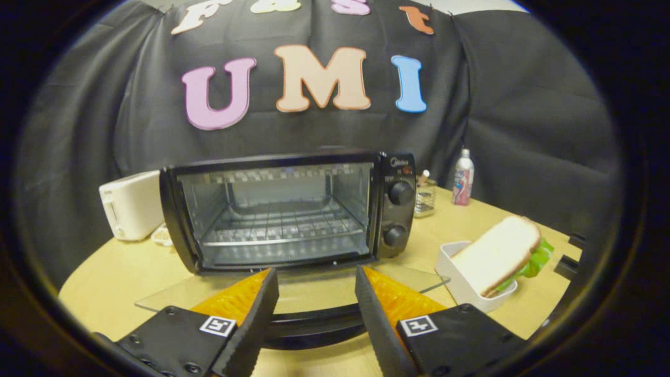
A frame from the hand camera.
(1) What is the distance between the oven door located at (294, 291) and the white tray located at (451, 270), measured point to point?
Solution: 21.5 cm.
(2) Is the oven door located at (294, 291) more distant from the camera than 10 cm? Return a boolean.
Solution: True
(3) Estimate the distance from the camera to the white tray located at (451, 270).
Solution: 22.2 cm.
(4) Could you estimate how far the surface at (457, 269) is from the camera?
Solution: 20.6 cm.
